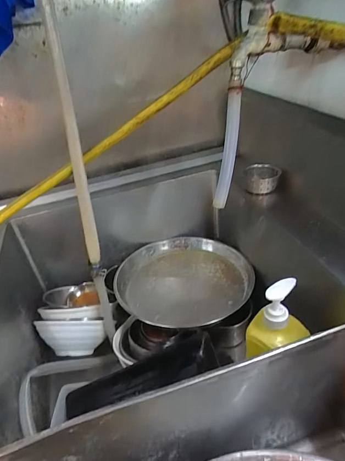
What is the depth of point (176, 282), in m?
0.737
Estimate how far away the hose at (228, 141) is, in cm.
52.0
